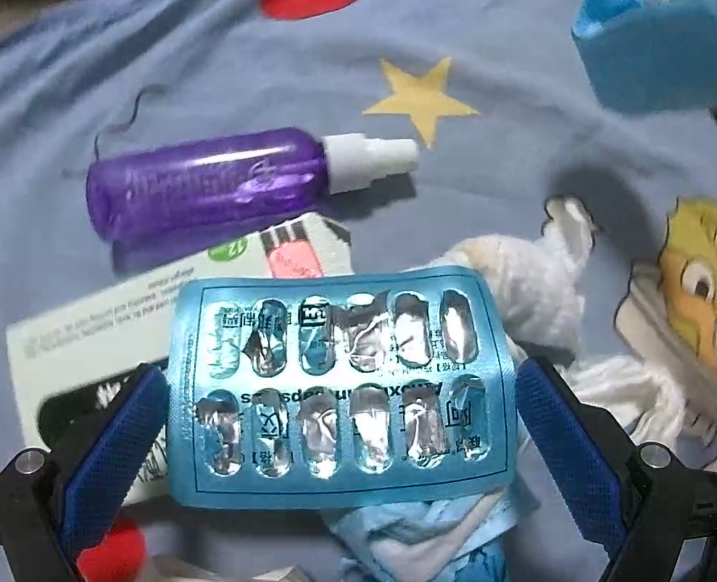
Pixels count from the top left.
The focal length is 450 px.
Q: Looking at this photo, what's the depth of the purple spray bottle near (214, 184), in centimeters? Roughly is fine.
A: 14
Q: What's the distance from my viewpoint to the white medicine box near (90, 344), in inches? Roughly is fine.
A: 5
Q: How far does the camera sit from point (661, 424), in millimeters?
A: 146
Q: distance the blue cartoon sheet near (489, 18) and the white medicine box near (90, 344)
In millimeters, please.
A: 253
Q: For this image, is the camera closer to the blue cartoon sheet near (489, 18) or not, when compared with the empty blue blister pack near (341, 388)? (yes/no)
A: no
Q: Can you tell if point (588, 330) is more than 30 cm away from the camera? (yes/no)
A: no
